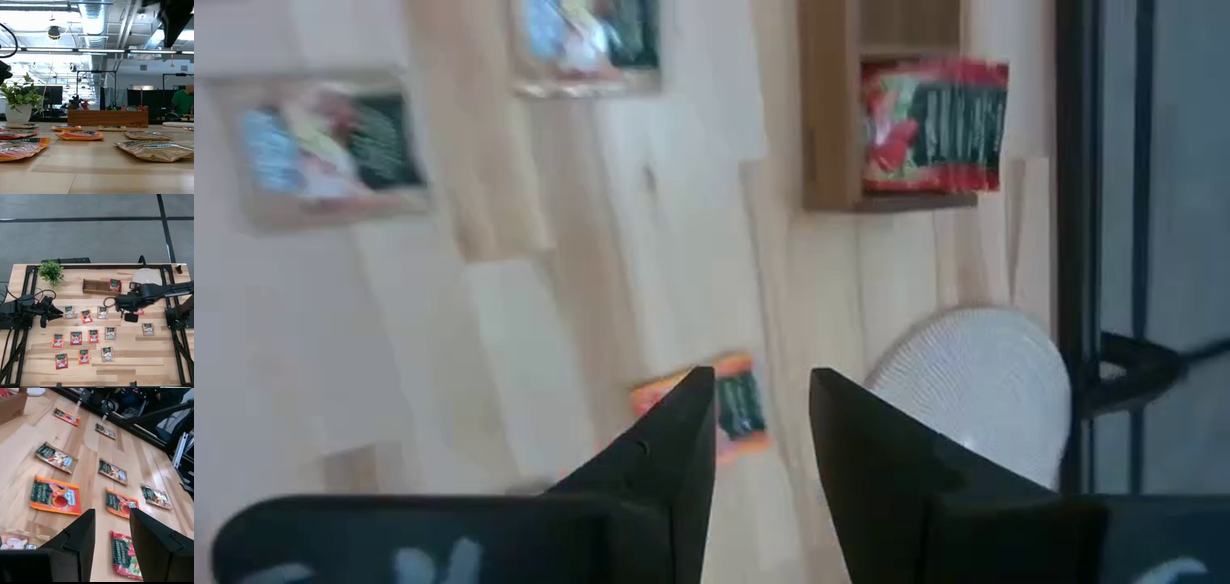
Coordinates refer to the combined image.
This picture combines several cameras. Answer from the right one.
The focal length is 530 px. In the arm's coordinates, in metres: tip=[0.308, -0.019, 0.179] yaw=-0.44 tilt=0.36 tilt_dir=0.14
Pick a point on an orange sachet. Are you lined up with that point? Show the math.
Orange sachet: pixel (740, 404)
Going straight down, the gripper lands at: (626, 272)
Error right in the image: about 0.069 m
Error up in the image: about -0.085 m
Image right, in the arm's axes = (cos(yaw), sin(yaw)) = (cos(-0.44), sin(-0.44)) = (0.905, -0.426)
Image up, in the arm's axes = (-sin(yaw), cos(yaw)) = (0.426, 0.905)
Move = error right * image right + error up * image up = 0.069 * (0.905, -0.426) + (-0.085) * (0.426, 0.905) = (0.026, -0.106) m
New position = tip + move = (0.308, -0.019) + (0.026, -0.106) = (0.334, -0.125) m
Length of the move = sqrt(0.026^2 + (-0.106)^2) = 0.109 m
Lined up (within 0.02 m)? 0.109 >= 0.02, so no
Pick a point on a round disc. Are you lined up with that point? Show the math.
Round disc: pixel (972, 373)
Going straight down, the gripper lands at: (626, 272)
Error right in the image: about 0.247 m
Error up in the image: about -0.081 m
Image right, in the arm's axes = (cos(yaw), sin(yaw)) = (cos(-0.44), sin(-0.44)) = (0.905, -0.426)
Image up, in the arm's axes = (-sin(yaw), cos(yaw)) = (0.426, 0.905)
Move = error right * image right + error up * image up = 0.247 * (0.905, -0.426) + (-0.081) * (0.426, 0.905) = (0.189, -0.179) m
New position = tip + move = (0.308, -0.019) + (0.189, -0.179) = (0.497, -0.198) m
Length of the move = sqrt(0.189^2 + (-0.179)^2) = 0.260 m
Lined up (within 0.02 m)? 0.260 >= 0.02, so no
